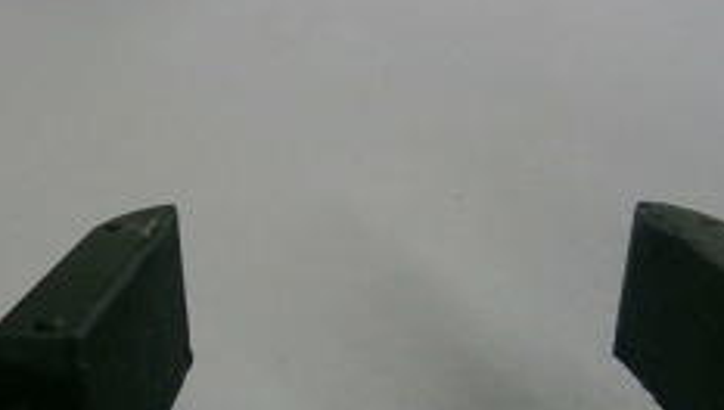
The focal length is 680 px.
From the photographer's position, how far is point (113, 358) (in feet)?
0.244

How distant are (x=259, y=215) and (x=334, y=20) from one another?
0.074 meters

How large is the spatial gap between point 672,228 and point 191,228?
4.94 inches

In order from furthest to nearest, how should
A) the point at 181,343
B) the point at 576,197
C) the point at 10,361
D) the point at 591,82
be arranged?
the point at 591,82, the point at 576,197, the point at 181,343, the point at 10,361

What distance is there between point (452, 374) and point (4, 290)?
0.123 meters

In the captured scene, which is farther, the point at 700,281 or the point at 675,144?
the point at 675,144

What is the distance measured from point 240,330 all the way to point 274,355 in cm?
1.1

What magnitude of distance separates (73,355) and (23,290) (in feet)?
0.423

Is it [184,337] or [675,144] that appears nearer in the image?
[184,337]

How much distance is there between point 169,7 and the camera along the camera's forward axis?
0.237 m

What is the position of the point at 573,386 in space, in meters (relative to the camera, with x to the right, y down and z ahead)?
(0.044, 0.038, 0.139)

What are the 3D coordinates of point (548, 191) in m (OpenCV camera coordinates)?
(0.046, -0.003, 0.168)

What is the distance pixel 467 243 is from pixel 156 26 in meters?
0.136

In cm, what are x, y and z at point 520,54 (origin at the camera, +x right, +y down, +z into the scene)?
(4.5, -4.2, 19.6)

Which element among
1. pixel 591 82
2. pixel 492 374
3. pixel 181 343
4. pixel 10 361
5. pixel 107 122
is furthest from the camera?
pixel 107 122

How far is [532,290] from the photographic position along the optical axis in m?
0.153

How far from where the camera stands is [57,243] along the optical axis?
7.33 inches

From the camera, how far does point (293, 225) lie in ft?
0.576

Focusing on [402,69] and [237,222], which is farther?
[402,69]

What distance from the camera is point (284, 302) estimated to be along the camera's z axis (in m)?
0.163

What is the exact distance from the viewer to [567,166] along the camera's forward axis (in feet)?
0.562

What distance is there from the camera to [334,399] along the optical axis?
146 millimetres

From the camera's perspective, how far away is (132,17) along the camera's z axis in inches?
9.36
